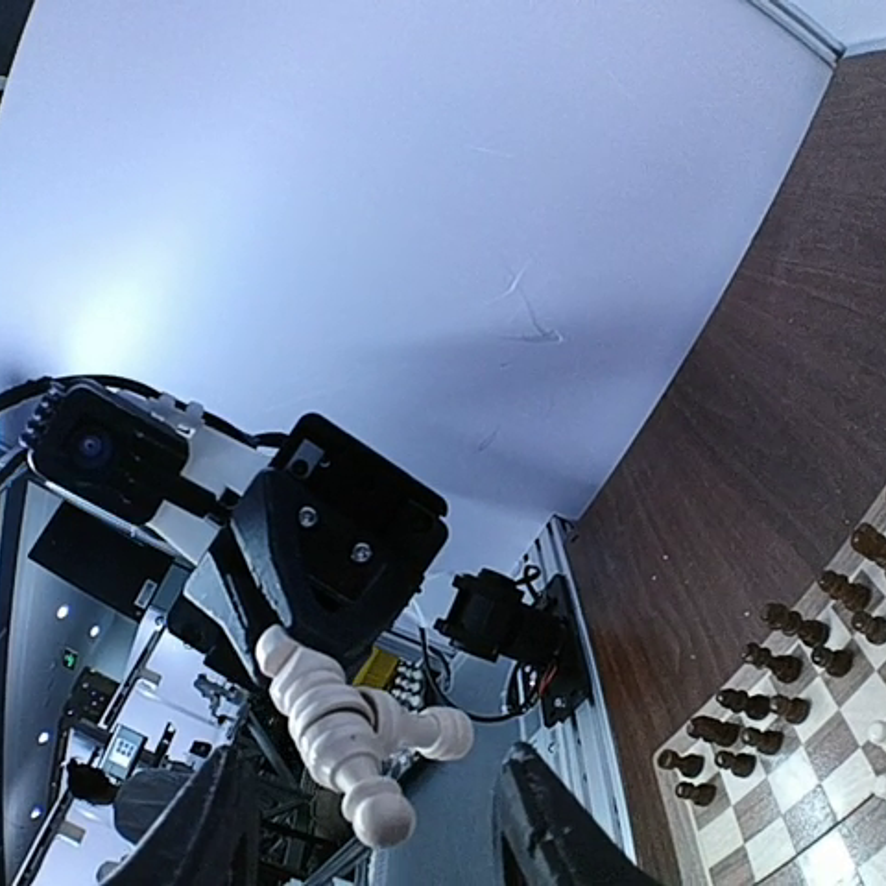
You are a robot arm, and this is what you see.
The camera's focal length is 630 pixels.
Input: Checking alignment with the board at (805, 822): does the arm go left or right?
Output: right
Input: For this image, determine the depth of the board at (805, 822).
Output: about 0.235 m
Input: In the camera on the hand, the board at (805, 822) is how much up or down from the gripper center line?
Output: down: 0.198 m
